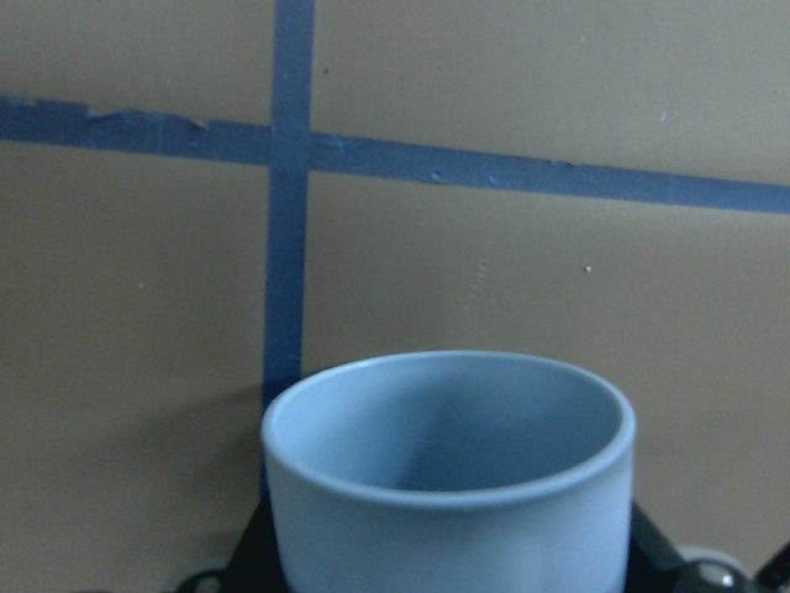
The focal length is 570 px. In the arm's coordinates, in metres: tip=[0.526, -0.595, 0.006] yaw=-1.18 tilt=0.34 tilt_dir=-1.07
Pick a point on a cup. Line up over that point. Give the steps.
Cup: at (453, 470)
Where the gripper would land: (440, 504)
Gap right in the picture: about 0.004 m
Gap up in the picture: about 0.010 m
Picture right, in the arm's axes = (cos(yaw), sin(yaw)) = (cos(-1.18), sin(-1.18)) = (0.381, -0.925)
Picture up, in the arm's axes = (-sin(yaw), cos(yaw)) = (0.925, 0.381)
Move = gap right * picture right + gap up * picture up = 0.004 * (0.381, -0.925) + 0.010 * (0.925, 0.381) = (0.011, 0.000) m
Goal = tip + move = (0.526, -0.595) + (0.011, 0.000) = (0.537, -0.595) m
Length of the move = sqrt(0.011^2 + 0.000^2) = 0.011 m
Lined up already (within 0.02 m)? 0.011 < 0.02, so yes
